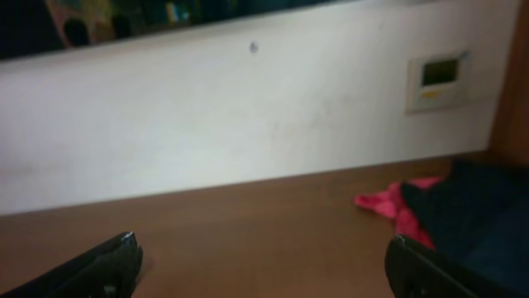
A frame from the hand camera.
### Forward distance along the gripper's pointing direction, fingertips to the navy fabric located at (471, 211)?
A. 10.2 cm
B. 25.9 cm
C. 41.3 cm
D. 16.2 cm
B. 25.9 cm

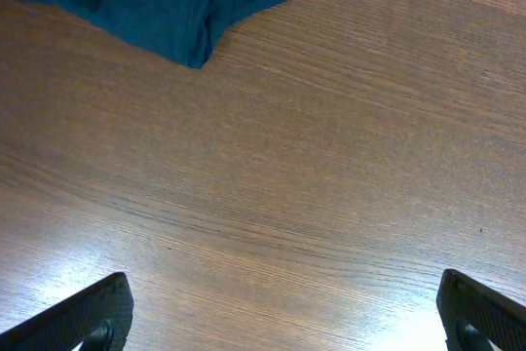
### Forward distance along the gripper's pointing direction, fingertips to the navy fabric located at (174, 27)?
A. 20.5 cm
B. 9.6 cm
A. 20.5 cm

